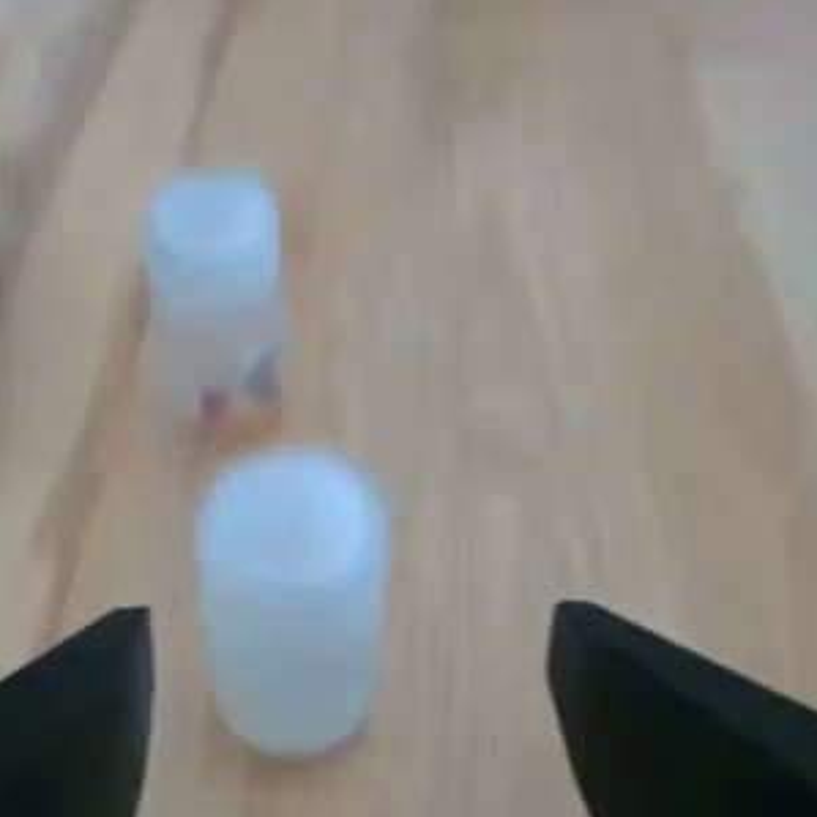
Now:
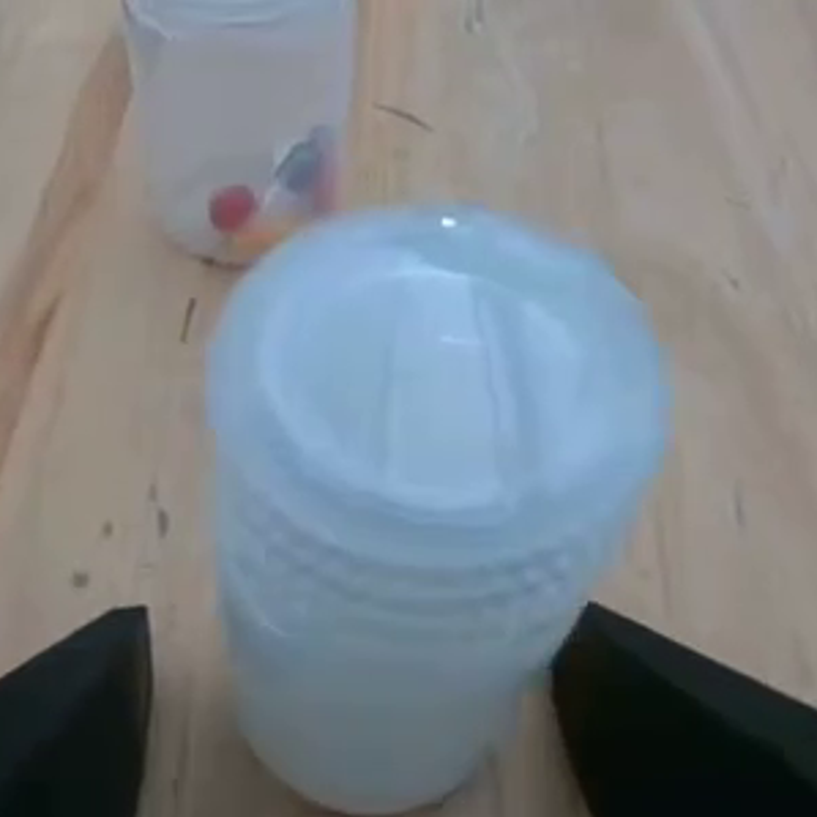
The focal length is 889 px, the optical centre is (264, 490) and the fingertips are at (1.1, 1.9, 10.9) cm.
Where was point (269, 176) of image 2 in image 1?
[237, 384]
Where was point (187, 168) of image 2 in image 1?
[186, 381]
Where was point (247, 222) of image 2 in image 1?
[223, 412]
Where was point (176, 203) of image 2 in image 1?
[179, 400]
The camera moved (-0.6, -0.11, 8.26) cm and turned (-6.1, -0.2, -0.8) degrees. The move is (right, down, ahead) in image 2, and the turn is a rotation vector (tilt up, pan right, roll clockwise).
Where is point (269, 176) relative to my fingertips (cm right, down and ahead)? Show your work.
Match in image 1: (237, 384)
Lens distortion: small
Without the rotation = (237, 384) rotated by (6.1, 0.2, 0.8) degrees = (242, 286)
Shift in y = 286 − 176 = 110 px
Pixels from centre = 286 − 490 = -204 px
Depth = (focal length × move down − pixels from centre × move ahead) / shift = (889 × (-0.11) − (-204) × 8.26) / 110 = (-97.79 − (-1685.04)) / 110 = 1587.25 / 110 = 14.4 cm
Right of the camera = (x − centre x) × depth / focal length = (269 − 264) × 14.4 / 889 = 0.1 cm
Down from the camera = (y − centre y) × depth / focal length = (176 − 490) × 14.4 / 889 = -5.1 cm
From the fingertips = (right, down, depth) − fingertips = (0.1, -5.1, 14.4) − (1.1, 1.9, 10.9) = (-1.0, -7.0, 3.5) cm
Would the fingertips close on that exact spot? no
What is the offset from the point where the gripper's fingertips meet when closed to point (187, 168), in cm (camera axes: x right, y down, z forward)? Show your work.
Match in image 1: (186, 381)
Lens distortion: small
Without the rotation = (186, 381) rotated by (6.1, 0.2, 0.8) degrees = (190, 282)
Shift in y = 282 − 168 = 114 px
Pixels from centre = 282 − 490 = -208 px
Depth = (focal length × move down − pixels from centre × move ahead) / shift = (889 × (-0.11) − (-208) × 8.26) / 114 = (-97.79 − (-1718.08)) / 114 = 1620.29 / 114 = 14.2 cm
Right of the camera = (x − centre x) × depth / focal length = (187 − 264) × 14.2 / 889 = -1.2 cm
Down from the camera = (y − centre y) × depth / focal length = (168 − 490) × 14.2 / 889 = -5.1 cm
From the fingertips = (right, down, depth) − fingertips = (-1.2, -5.1, 14.2) − (1.1, 1.9, 10.9) = (-2.3, -7.0, 3.3) cm
Would the fingertips close on that exact spot? no
